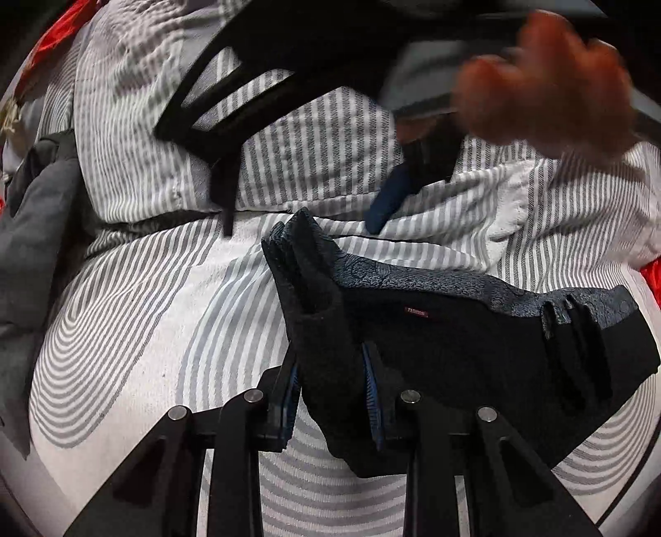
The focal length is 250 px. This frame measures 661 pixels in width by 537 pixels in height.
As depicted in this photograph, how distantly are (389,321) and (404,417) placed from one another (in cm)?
13.4

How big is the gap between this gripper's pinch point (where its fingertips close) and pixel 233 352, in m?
0.124

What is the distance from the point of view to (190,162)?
10.04 inches

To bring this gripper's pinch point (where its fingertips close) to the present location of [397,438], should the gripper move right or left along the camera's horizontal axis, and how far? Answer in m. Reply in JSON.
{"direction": "right", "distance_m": 0.019}

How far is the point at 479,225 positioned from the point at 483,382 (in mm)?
199

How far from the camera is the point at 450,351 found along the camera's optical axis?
191mm

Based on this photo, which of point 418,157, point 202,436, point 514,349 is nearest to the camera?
point 202,436

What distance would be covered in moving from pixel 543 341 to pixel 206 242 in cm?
43.0

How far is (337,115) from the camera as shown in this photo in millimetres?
223

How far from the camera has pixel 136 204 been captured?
0.273 meters

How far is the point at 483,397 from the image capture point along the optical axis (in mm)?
174

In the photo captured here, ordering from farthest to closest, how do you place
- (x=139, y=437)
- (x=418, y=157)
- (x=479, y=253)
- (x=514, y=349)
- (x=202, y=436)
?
(x=479, y=253) → (x=514, y=349) → (x=139, y=437) → (x=418, y=157) → (x=202, y=436)

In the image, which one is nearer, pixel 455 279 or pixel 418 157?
pixel 418 157

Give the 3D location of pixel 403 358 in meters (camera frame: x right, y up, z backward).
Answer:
(0.054, -0.059, -0.185)

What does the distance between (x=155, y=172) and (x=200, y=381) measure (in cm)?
27.3

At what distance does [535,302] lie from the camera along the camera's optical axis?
0.237 metres

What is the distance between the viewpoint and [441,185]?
10.09 inches

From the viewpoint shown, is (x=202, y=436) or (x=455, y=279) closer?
(x=202, y=436)

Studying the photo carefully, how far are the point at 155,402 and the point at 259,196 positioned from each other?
9.86 inches

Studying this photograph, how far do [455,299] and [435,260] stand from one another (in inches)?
2.58

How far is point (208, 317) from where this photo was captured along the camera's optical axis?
0.235m

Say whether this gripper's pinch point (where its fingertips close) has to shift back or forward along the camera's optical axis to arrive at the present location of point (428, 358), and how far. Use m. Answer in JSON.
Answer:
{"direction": "forward", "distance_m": 0.055}

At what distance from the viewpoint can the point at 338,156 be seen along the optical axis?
0.250 metres

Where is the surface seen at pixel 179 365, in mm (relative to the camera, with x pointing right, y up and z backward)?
(-144, -79, -200)

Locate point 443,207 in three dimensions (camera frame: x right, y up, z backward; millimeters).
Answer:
(133, 89, -275)

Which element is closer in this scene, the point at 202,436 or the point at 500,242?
the point at 202,436

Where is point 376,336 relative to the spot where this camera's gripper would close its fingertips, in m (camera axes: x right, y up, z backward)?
(0.035, -0.008, -0.065)
